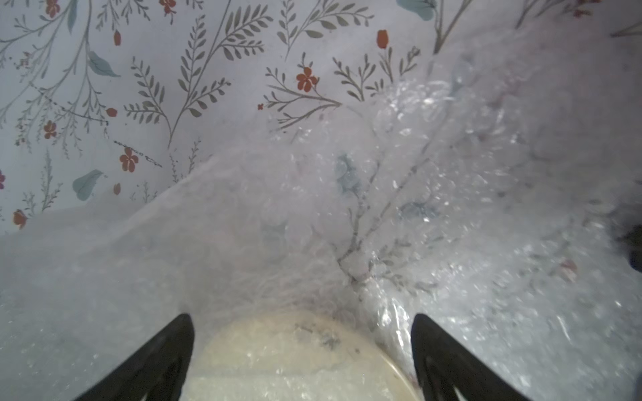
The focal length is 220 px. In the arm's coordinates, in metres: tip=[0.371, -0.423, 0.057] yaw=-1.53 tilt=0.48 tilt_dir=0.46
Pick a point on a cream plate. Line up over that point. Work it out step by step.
Cream plate: at (295, 361)
Where the gripper would land: (320, 282)
Offset right in the picture ~ -0.017 m
Offset up in the picture ~ -0.050 m
Picture right, in the arm's axes = (cos(yaw), sin(yaw)) = (cos(-1.53), sin(-1.53)) = (0.041, -0.999)
Picture up, in the arm's axes = (-sin(yaw), cos(yaw)) = (0.999, 0.041)
Move = offset right * picture right + offset up * picture up = -0.017 * (0.041, -0.999) + (-0.050) * (0.999, 0.041) = (-0.051, 0.015) m
New position = tip + move = (0.371, -0.423) + (-0.051, 0.015) = (0.320, -0.408) m
Length of the move = sqrt((-0.051)**2 + 0.015**2) = 0.053 m
Lined up before moving (within 0.02 m)? 0.053 >= 0.02, so no
